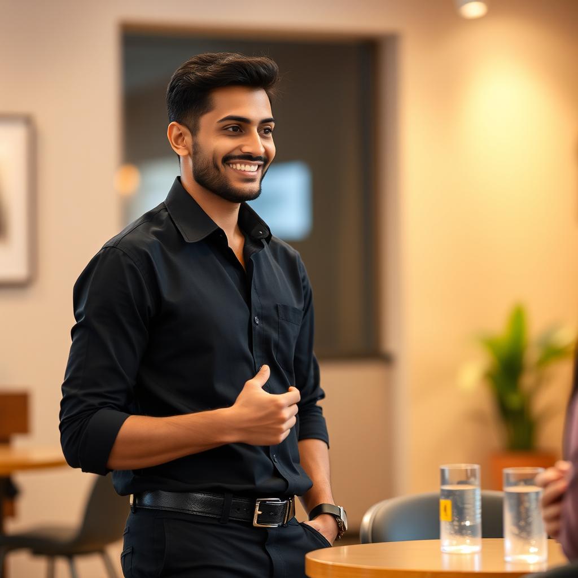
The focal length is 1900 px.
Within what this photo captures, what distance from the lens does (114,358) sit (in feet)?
11.2

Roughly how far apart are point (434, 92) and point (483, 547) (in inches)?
290

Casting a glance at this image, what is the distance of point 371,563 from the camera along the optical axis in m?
3.36

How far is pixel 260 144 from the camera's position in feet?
12.6

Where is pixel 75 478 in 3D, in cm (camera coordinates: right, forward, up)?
(-110, 981, -98)

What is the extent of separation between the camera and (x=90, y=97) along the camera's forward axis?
32.6 ft

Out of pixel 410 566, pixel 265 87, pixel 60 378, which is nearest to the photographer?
pixel 410 566

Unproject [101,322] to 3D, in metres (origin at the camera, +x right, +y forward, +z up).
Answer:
(-0.34, 3.45, -0.06)

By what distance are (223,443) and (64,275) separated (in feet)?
21.5

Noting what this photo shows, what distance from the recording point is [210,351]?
3.59m

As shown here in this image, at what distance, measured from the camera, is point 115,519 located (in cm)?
748

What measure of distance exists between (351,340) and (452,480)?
7.80 metres

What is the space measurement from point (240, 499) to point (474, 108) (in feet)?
25.2

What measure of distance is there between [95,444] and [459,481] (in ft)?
2.25

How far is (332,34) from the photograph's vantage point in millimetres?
10836

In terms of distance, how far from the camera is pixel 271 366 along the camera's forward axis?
3871 mm

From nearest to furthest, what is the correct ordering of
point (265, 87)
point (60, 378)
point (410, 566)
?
point (410, 566), point (265, 87), point (60, 378)

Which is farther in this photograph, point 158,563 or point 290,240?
point 290,240

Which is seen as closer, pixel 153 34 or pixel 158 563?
pixel 158 563

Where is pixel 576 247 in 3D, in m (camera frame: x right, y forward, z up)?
(1.71, 11.31, 0.25)

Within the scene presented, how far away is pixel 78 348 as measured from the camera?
11.3 ft

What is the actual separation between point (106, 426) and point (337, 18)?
24.6ft

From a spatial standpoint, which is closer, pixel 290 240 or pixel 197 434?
pixel 197 434
